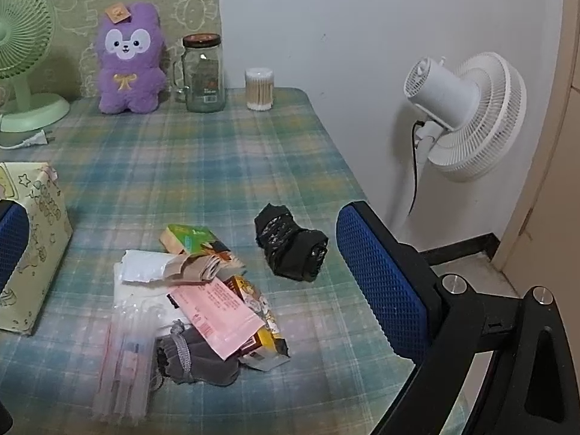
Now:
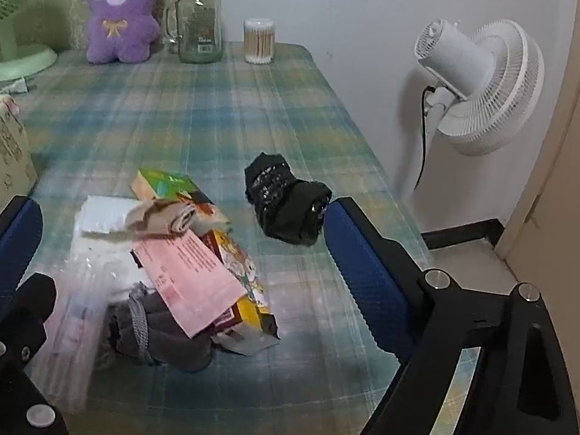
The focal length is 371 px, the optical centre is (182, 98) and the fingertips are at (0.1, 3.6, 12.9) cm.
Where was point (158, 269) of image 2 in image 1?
[193, 309]
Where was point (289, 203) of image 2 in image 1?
[293, 249]
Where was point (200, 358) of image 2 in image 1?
[230, 376]
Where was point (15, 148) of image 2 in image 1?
[55, 210]
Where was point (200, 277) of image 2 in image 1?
[227, 314]
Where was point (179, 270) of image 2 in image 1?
[210, 309]
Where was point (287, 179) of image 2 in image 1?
[291, 228]
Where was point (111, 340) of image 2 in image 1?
[159, 366]
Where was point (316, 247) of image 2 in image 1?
[316, 283]
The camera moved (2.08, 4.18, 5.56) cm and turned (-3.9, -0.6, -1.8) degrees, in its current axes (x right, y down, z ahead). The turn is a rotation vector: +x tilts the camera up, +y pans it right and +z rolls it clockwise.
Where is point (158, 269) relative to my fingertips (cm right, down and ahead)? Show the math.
Match in image 1: (193, 309)
Lens distortion: too large to triangulate
Depth: about 20.7 cm
Right of the camera: about -1.5 cm
Down from the camera: about 10.3 cm
From the fingertips = (right, down, depth) - fingertips = (-1.5, 10.3, 20.7) - (0.1, 3.6, 12.9) = (-1.6, 6.7, 7.8) cm
Between the fingers? no
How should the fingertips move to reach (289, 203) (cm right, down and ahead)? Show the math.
Match in image 1: (293, 249)
Lens distortion: too large to triangulate
Depth: about 26.8 cm
Right of the camera: about 8.2 cm
Down from the camera: about 8.1 cm
From the fingertips = (right, down, depth) - fingertips = (8.2, 8.1, 26.8) - (0.1, 3.6, 12.9) = (8.1, 4.5, 13.9) cm
Between the fingers? no
